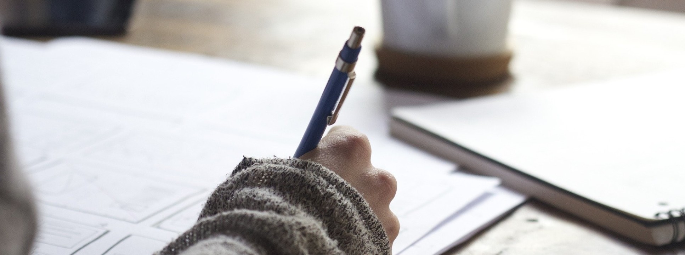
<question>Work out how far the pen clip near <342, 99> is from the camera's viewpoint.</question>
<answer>~56.7 cm</answer>
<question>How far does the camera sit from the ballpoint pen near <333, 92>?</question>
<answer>~55.9 cm</answer>
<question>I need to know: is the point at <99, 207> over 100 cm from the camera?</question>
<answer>No</answer>
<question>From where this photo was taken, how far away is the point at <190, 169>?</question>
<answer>~70.9 cm</answer>
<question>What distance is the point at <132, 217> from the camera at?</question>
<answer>~62.9 cm</answer>
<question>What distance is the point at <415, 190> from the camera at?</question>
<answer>~67.2 cm</answer>
